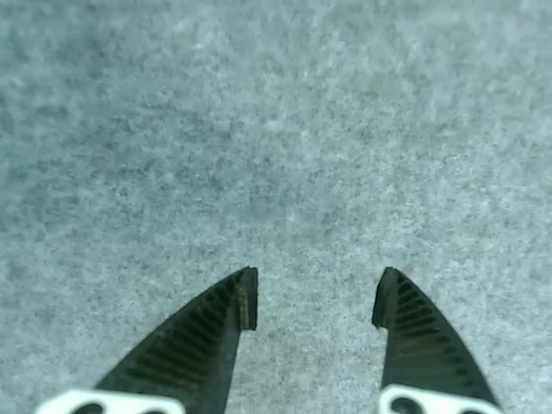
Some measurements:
So how far away from us is the surface at (375, 116) in this picture?
13.8 cm
Give me the depth of the surface at (380, 136).
14.0 cm
Tell me the distance from the viewpoint to the surface at (103, 341).
15.3 cm
Does the surface at (413, 175) fall at a range of less than 30 cm from the camera? Answer yes or no.
yes
Depth of the surface at (499, 335) from the viewer?
15.6 cm
dist the surface at (103, 341) to the surface at (375, 116)?
13.5 cm
I'd like the distance from the camera to the surface at (239, 370).
15.6 cm
